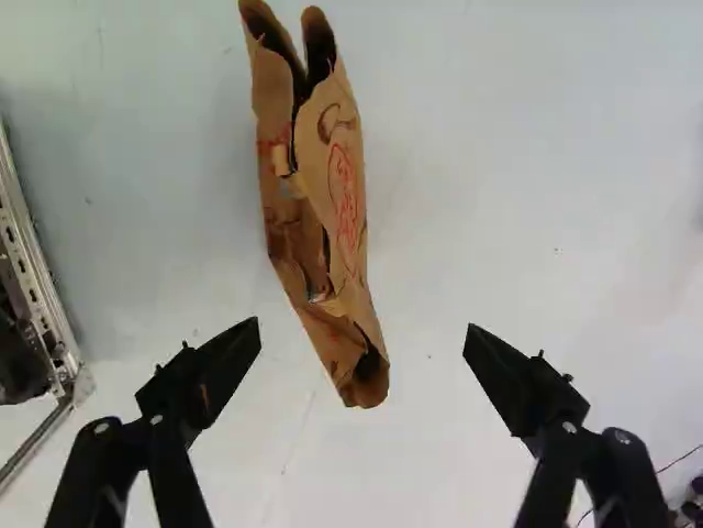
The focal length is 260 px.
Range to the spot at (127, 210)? 0.467 m
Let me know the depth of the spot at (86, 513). 0.072 m
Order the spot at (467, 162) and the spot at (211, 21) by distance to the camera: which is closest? The spot at (211, 21)
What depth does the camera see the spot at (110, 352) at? 0.538 m
